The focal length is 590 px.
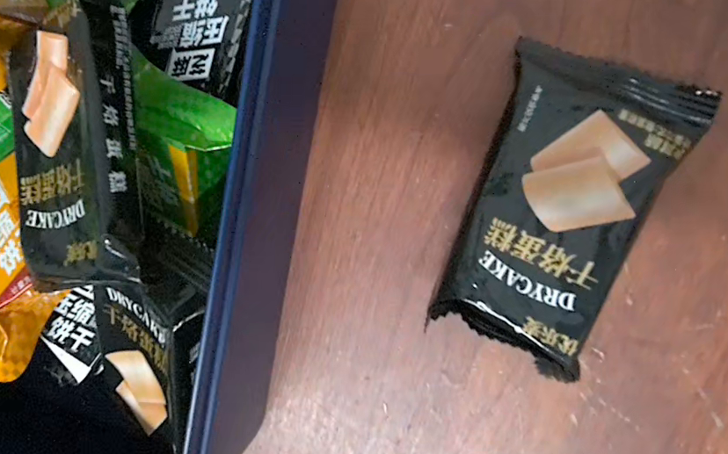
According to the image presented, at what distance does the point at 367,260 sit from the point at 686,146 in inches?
3.80

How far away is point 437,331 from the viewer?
19.6 centimetres

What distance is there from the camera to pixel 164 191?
163 millimetres

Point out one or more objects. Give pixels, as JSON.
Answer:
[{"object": "storage box", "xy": [303, 19]}]

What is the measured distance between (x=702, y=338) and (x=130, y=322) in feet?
0.54

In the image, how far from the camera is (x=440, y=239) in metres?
0.19

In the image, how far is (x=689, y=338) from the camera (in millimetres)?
183

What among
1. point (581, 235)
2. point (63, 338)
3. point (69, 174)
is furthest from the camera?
point (63, 338)

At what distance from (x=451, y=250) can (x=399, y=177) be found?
0.03 meters

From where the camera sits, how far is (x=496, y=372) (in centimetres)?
19.4

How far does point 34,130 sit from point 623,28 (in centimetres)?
17.0

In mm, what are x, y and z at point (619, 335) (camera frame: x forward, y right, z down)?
(186, 74, 29)

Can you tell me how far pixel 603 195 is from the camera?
0.557ft

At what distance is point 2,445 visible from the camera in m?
0.20

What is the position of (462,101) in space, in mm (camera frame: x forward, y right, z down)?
(185, 30, -37)

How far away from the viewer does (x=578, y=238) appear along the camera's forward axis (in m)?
0.17

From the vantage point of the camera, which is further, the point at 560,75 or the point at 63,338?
the point at 63,338

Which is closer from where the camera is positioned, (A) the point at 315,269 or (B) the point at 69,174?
(B) the point at 69,174
